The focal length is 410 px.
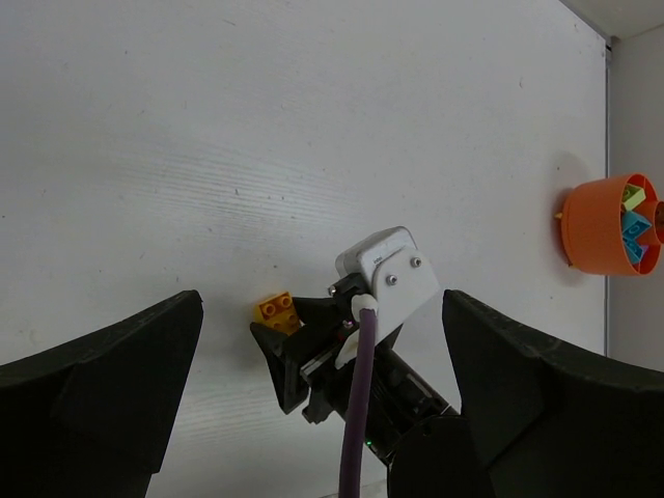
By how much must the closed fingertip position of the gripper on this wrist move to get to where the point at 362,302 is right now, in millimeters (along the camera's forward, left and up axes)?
(52, -19, -7)

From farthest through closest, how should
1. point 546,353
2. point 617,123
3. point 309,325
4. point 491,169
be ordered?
point 617,123, point 491,169, point 309,325, point 546,353

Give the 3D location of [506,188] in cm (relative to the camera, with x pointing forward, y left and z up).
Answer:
(56.3, -23.9, 9.3)

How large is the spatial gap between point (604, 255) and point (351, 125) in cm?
41.5

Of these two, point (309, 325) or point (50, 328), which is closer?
point (309, 325)

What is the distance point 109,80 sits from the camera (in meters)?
0.298

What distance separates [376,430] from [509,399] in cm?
16.4

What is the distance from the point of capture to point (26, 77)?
0.271m

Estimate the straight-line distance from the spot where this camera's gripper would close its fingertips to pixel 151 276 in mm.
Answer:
209

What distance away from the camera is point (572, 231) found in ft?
1.964

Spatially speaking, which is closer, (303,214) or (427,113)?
(303,214)

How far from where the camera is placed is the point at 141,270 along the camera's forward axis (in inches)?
12.06

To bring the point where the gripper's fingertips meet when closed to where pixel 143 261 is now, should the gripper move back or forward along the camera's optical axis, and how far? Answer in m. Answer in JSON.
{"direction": "forward", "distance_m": 0.158}

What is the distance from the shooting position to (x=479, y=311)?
0.116 meters

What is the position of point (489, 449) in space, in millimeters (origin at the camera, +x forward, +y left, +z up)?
(107, -41, -52)

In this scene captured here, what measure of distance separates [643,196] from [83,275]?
0.661m

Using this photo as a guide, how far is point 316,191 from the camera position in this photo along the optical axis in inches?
15.52

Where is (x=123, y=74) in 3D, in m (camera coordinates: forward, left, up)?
(0.304, 0.160, 0.137)

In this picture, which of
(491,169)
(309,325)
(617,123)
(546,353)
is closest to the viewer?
(546,353)

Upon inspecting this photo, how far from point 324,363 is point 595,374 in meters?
0.184

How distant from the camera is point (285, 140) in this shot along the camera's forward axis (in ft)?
1.238

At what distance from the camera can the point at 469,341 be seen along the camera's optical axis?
121 millimetres

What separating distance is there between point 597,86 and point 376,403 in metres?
0.770

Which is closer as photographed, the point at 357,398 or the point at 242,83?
the point at 357,398

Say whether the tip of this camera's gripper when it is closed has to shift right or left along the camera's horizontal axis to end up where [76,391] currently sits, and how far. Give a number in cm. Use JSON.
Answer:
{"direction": "left", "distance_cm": 4.6}

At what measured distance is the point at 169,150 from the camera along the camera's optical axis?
1.051 ft

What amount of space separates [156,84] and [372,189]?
0.735 feet
